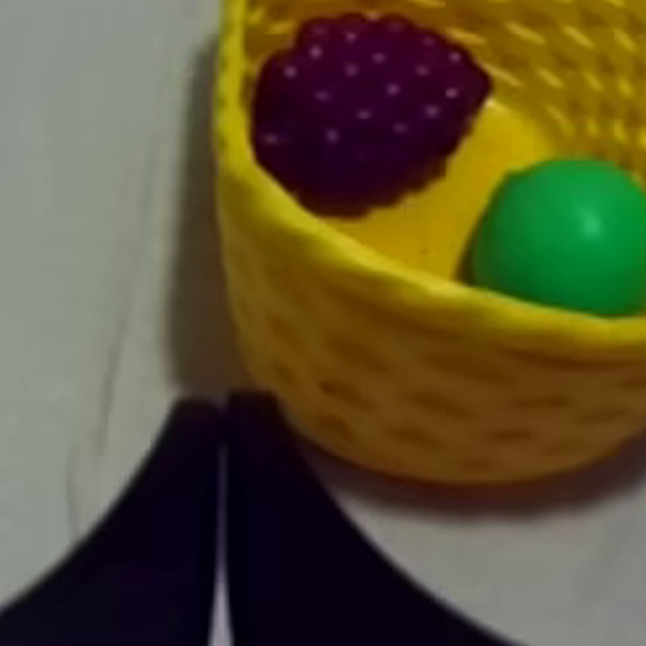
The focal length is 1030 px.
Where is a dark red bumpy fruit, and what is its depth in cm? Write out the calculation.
Location: (373, 90)
Edges: (296, 40), (430, 174)
Apparent size = √((430 - 296)² + (174 - 40)²) = 190 px
Actual size ≈ 6.7 cm
Distance = focal length · actual size / apparent size = 1030 · 6.7 / 190 = 36.3 cm
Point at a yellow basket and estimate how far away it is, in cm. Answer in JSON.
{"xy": [452, 383], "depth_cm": 24.0}
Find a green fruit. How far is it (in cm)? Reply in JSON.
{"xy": [570, 241], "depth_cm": 30.5}
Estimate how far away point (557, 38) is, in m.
0.405
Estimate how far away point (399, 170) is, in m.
0.356
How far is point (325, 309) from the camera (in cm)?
23.7
